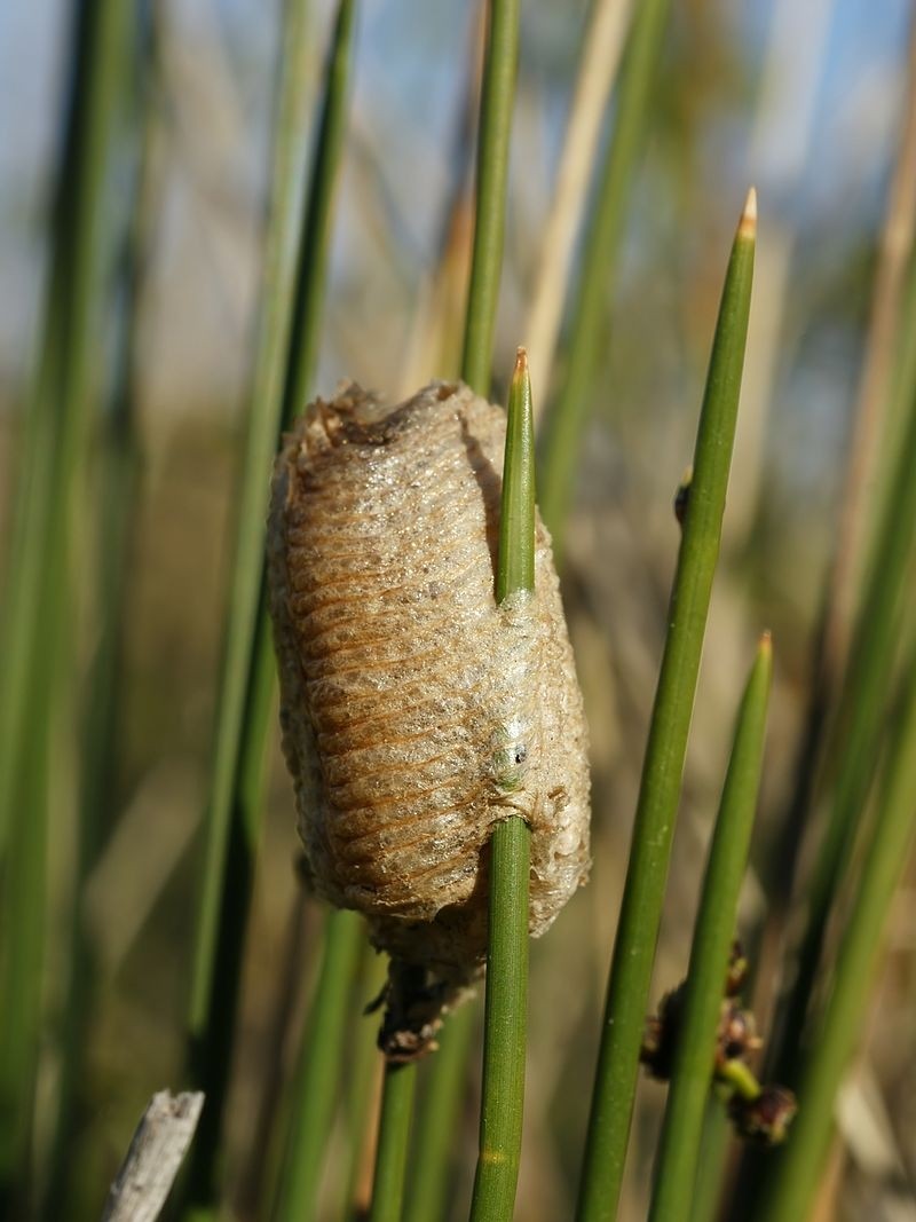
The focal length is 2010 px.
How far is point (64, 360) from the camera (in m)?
0.138
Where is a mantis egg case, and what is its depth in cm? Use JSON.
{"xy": [420, 676], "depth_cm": 9.5}
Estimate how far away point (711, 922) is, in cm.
10.2
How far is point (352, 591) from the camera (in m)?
0.096
